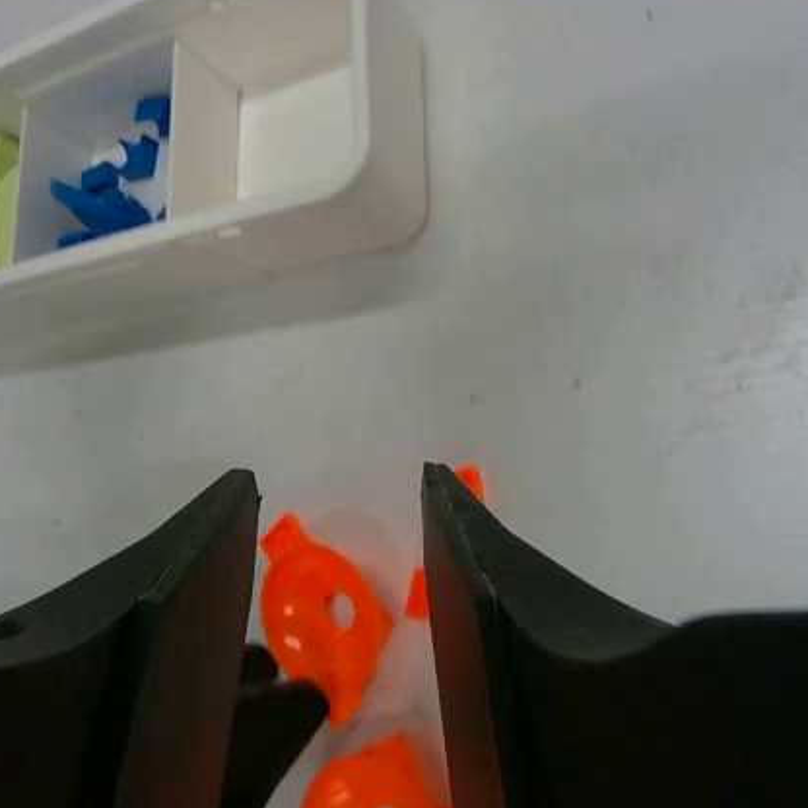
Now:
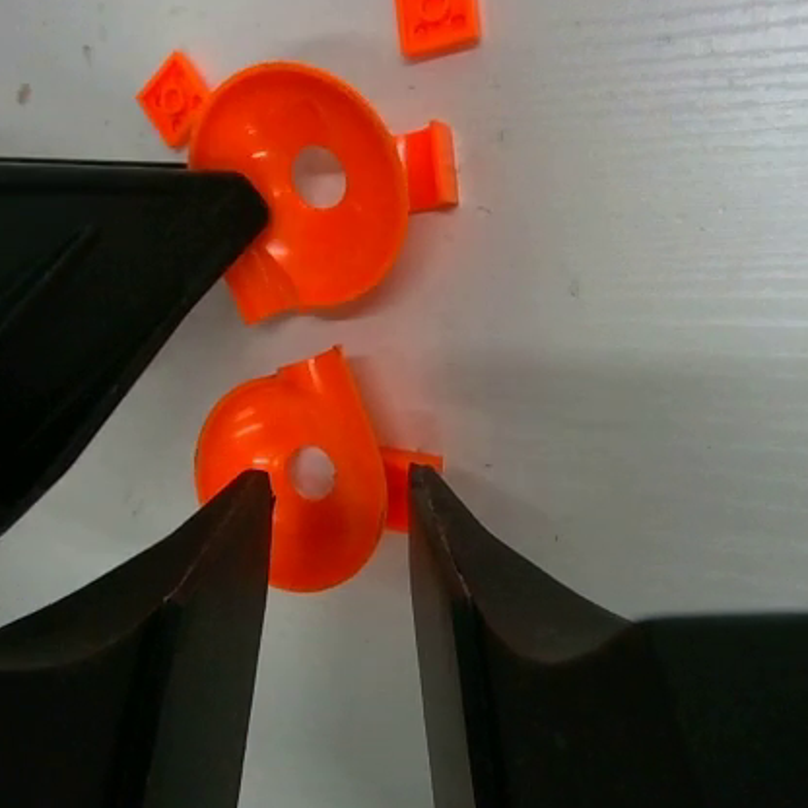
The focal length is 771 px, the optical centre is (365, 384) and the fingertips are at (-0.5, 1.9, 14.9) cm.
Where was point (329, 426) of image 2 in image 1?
[397, 791]
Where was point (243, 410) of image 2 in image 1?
[335, 782]
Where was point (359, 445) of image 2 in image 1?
[420, 805]
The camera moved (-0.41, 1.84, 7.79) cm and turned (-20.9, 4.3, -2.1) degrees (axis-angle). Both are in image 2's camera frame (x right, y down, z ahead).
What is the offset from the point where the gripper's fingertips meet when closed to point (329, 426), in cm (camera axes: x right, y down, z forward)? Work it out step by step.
Match in image 1: (397, 791)
Lens distortion: too large to triangulate
Estimated depth ≈ 16.1 cm
Right of the camera = (x - centre x) * depth / focal length = (329 - 365) * 16.1 / 771 = -0.8 cm
Down from the camera = (y - centre y) * depth / focal length = (426 - 384) * 16.1 / 771 = 0.9 cm
From the fingertips = (right, down, depth) - fingertips = (-0.8, 0.9, 16.1) - (-0.5, 1.9, 14.9) = (-0.3, -1.0, 1.2) cm
Between the fingers? no
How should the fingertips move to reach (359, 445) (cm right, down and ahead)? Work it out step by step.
Match in image 1: (420, 805)
Lens distortion: too large to triangulate
Estimated depth ≈ 16.0 cm
Right of the camera = (x - centre x) * depth / focal length = (359 - 365) * 16.0 / 771 = -0.1 cm
Down from the camera = (y - centre y) * depth / focal length = (445 - 384) * 16.0 / 771 = 1.3 cm
From the fingertips = (right, down, depth) - fingertips = (-0.1, 1.3, 16.0) - (-0.5, 1.9, 14.9) = (0.4, -0.6, 1.1) cm
Between the fingers? maybe
